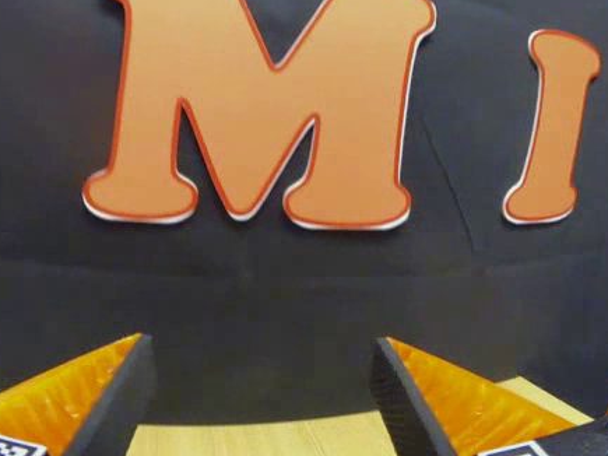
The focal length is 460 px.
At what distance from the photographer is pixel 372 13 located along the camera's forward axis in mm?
458

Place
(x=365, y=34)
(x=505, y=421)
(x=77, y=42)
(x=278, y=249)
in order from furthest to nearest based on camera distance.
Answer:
(x=278, y=249) > (x=365, y=34) > (x=77, y=42) > (x=505, y=421)

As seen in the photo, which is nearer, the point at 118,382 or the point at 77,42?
the point at 118,382

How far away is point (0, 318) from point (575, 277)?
94.1 cm

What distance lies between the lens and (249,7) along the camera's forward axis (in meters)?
0.432

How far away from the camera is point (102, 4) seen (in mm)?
394

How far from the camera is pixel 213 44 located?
43.3cm

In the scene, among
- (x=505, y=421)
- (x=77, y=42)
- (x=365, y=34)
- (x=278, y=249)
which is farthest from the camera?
(x=278, y=249)

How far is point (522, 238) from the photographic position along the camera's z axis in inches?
25.83

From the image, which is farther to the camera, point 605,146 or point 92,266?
point 605,146

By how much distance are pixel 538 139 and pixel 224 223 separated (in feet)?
1.529

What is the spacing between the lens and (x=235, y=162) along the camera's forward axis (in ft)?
1.593

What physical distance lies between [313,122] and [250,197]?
12.1 cm

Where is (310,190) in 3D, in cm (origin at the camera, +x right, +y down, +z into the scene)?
(0.8, -4.8, 51.9)

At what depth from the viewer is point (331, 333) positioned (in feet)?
2.062

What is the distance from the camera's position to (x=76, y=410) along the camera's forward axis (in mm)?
96

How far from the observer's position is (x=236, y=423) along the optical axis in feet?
2.211

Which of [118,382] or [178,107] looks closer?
[118,382]

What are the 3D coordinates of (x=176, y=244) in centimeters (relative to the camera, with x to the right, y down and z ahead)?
(-14.9, 2.4, 51.3)

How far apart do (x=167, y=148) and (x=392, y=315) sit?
0.406 metres

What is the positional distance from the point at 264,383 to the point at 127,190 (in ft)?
1.258

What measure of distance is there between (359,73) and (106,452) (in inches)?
19.00

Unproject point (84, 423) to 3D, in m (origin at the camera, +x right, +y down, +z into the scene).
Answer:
(-0.051, 0.056, 0.091)
